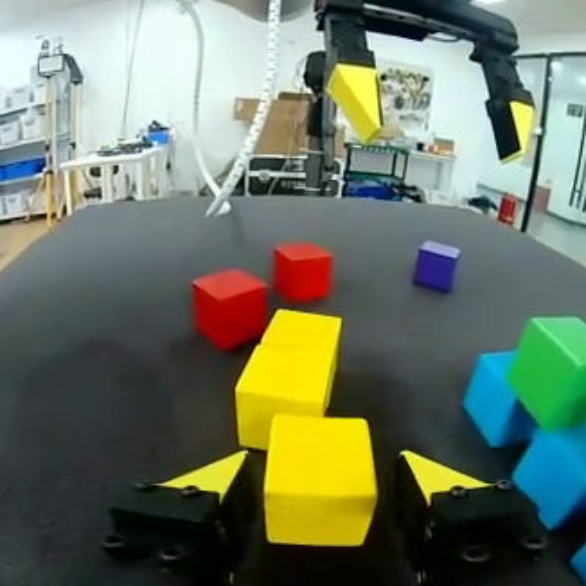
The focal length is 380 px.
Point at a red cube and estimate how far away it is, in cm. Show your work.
Pixel: (304, 268)
Edge pixels: (274, 272), (331, 272)
Size in the image = 331 - 274 = 57 px
Physical size ≈ 3.8 cm
Distance from the camera = focal length · physical size / size in the image = 380 · 3.8 / 57 = 25.3 cm
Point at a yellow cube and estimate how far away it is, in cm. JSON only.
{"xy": [320, 493], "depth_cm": 9.0}
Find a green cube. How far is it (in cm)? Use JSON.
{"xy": [565, 369], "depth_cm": 10.6}
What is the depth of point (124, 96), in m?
3.068
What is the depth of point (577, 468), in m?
0.099
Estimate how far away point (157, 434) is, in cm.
13.5
